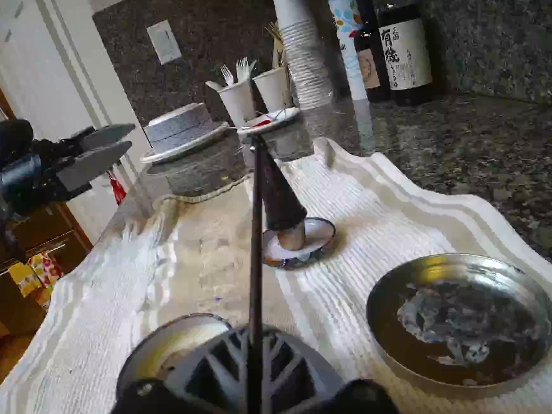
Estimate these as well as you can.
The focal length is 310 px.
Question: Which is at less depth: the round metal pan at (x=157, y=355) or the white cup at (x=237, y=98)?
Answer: round metal pan

